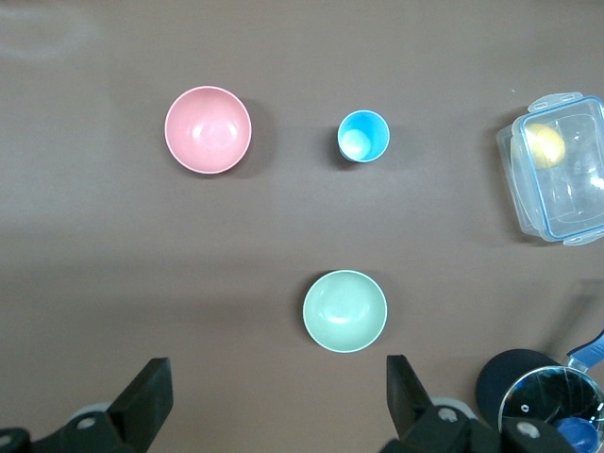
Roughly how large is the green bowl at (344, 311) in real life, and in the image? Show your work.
True size ≈ 13.6 cm
Opposite edges: (303, 311), (386, 311)
Apparent size = 386 - 303 = 83 px
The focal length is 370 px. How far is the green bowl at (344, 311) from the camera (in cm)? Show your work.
Depth = focal length × true size / apparent size = 370 × 13.6 / 83 = 60.6 cm
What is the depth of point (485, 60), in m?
0.609
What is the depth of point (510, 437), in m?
0.093
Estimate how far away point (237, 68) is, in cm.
60.6
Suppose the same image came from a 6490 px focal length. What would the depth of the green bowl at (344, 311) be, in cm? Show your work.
Depth = focal length × true size / apparent size = 6490 × 13.6 / 83 = 1063.4 cm
